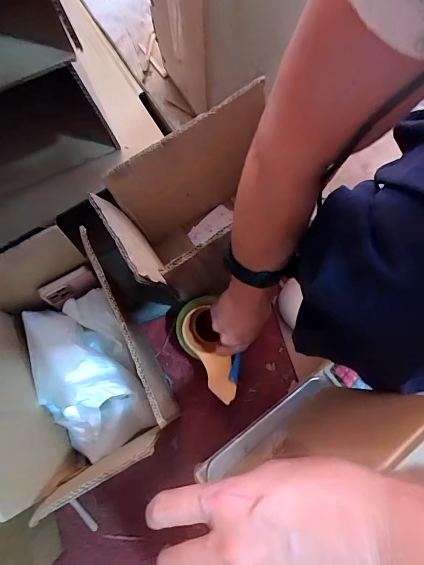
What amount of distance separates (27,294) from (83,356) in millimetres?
122

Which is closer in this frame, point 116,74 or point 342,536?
point 342,536

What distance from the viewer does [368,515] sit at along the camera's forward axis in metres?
0.17

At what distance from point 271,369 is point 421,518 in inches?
18.07

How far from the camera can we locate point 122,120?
24.91 inches

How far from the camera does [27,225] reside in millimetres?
509

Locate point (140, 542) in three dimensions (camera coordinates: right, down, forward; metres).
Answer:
(-0.113, 0.410, 0.565)

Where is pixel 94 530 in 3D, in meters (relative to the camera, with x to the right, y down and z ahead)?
(-0.185, 0.391, 0.564)

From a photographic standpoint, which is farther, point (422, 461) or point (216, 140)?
point (216, 140)

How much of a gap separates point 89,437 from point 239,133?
46.0cm

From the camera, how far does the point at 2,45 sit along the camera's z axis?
1.078 ft

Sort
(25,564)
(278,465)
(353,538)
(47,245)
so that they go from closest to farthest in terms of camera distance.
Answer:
(353,538) < (278,465) < (47,245) < (25,564)

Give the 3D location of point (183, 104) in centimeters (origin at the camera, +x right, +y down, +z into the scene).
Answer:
(-6.2, -39.5, 79.3)

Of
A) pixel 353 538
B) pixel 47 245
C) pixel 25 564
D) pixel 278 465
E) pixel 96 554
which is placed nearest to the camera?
pixel 353 538

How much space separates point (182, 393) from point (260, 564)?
453 millimetres

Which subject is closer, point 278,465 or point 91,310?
point 278,465

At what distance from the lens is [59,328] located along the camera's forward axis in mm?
481

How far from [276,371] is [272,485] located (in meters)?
0.44

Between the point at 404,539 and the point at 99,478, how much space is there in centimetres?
28.0

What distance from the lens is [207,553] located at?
0.19m

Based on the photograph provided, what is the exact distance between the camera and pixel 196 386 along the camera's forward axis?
0.62 meters

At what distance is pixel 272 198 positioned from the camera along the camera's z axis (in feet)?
0.91

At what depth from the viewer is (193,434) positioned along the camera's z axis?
1.946 ft
